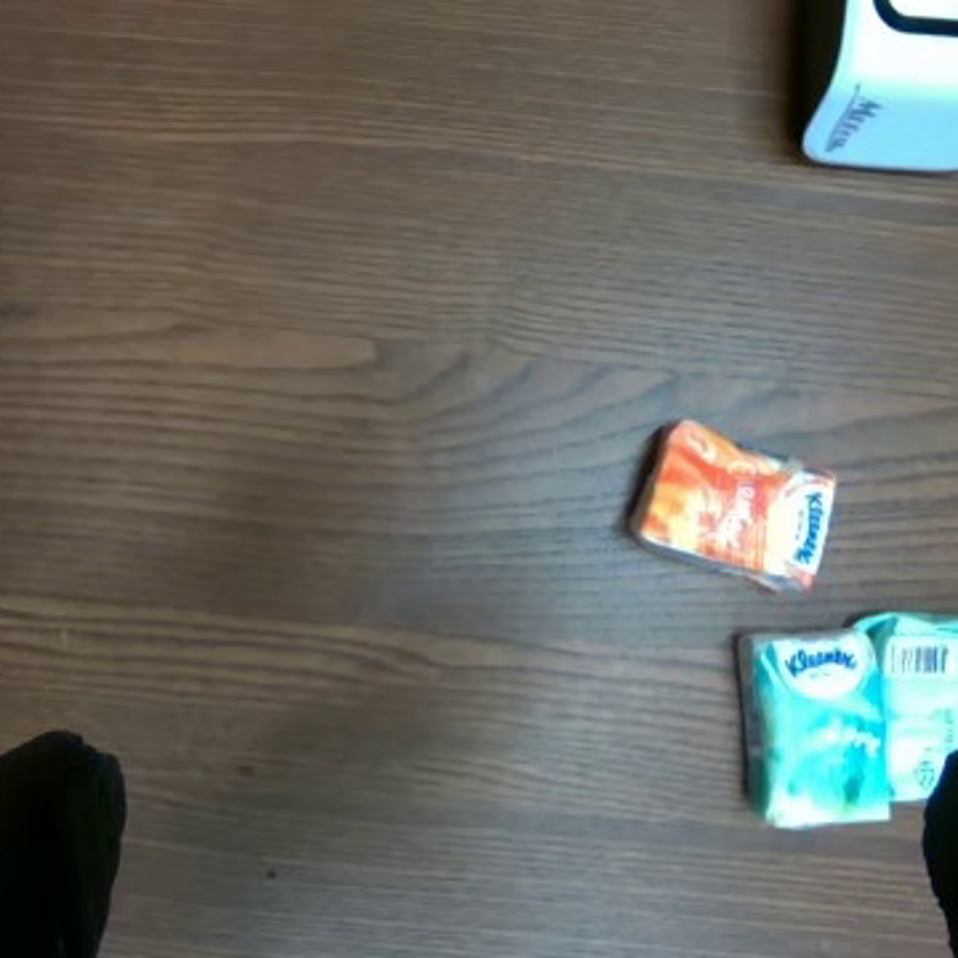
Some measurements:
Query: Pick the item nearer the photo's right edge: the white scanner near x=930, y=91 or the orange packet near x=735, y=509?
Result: The white scanner.
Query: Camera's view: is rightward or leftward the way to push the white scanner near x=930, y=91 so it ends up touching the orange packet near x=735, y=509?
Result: Leftward.
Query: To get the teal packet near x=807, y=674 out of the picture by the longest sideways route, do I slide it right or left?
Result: Left.
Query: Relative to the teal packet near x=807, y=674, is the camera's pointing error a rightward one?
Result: No.
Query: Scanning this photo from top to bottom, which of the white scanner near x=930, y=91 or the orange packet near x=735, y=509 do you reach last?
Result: The orange packet.
